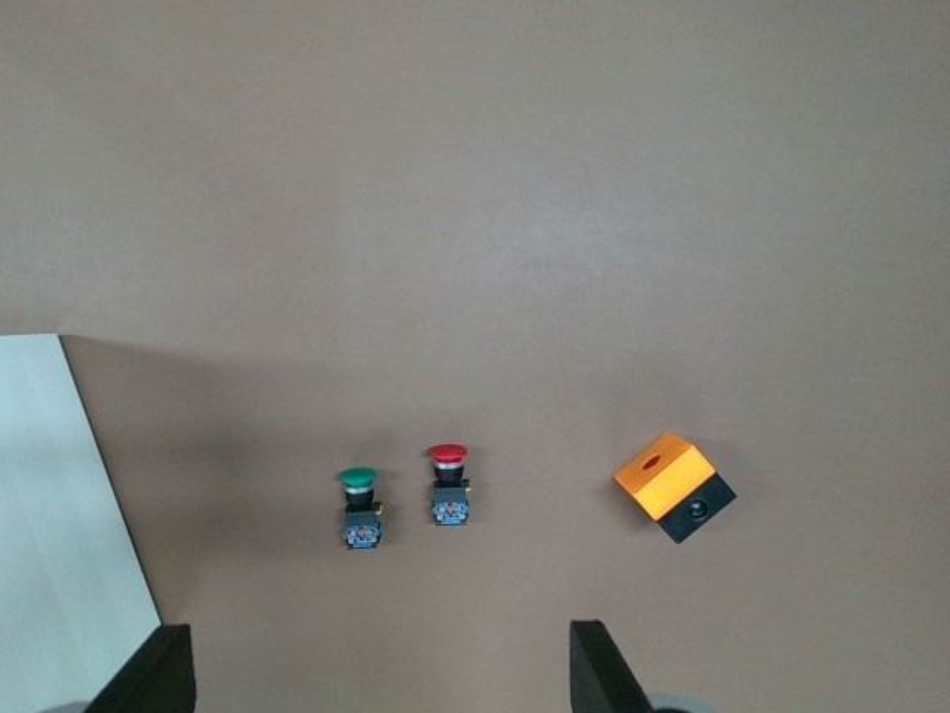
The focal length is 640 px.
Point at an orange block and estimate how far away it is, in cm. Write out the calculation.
Position in the image: (672, 468)
Opposite edges: (635, 499), (695, 448)
Size in the image = √((695 - 635)² + (499 - 448)²) = 79 px
True size ≈ 7.2 cm
Distance = focal length · true size / size in the image = 640 · 7.2 / 79 = 58.3 cm
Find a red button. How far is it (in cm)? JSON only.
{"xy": [446, 455], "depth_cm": 64.0}
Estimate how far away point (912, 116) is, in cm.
60.5
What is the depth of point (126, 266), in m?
0.650
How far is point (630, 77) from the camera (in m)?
0.610
